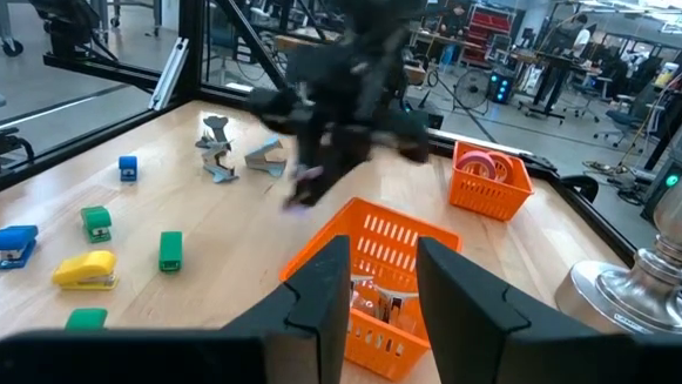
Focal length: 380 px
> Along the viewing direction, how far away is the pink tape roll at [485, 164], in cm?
57.7 centimeters
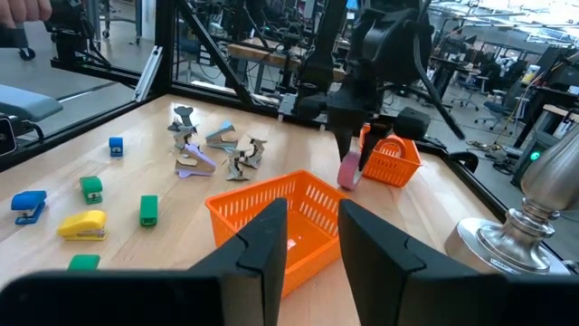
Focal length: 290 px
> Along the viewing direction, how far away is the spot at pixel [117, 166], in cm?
40.3 centimeters
